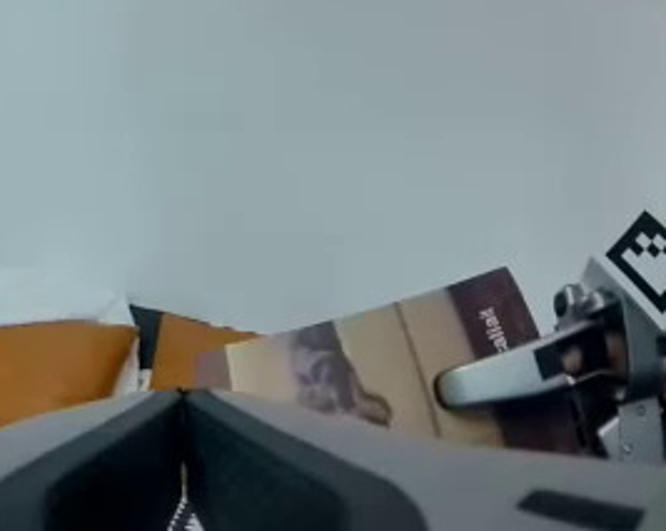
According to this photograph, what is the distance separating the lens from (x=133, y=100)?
0.944 m

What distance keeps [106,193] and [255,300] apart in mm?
561

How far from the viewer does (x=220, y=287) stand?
1033 millimetres

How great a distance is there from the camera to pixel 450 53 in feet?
3.217

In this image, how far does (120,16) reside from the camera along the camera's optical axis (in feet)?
2.953

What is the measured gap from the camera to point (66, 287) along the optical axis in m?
0.901

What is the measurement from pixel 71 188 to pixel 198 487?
119.9 centimetres

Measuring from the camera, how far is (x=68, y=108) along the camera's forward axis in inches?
36.55

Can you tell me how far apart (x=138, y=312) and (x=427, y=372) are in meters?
0.917

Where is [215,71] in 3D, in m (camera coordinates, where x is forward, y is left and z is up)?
(0.950, 0.299, 0.554)

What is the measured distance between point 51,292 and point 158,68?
29.74 inches

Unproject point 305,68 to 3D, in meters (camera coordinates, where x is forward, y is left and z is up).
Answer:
(0.967, 0.046, 0.530)

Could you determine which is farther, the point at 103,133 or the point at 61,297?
the point at 103,133

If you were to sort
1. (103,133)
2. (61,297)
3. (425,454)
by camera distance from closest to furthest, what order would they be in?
(425,454) < (61,297) < (103,133)

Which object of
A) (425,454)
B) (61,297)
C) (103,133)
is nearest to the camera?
(425,454)

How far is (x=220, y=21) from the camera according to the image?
36.61 inches

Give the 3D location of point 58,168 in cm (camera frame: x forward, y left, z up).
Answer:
(95.4, 85.6, 30.6)

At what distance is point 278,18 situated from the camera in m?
0.942

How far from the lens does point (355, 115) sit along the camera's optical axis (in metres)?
0.991

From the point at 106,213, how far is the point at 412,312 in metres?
1.020

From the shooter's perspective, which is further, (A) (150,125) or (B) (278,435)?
(A) (150,125)

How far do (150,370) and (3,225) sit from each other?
2.578 ft
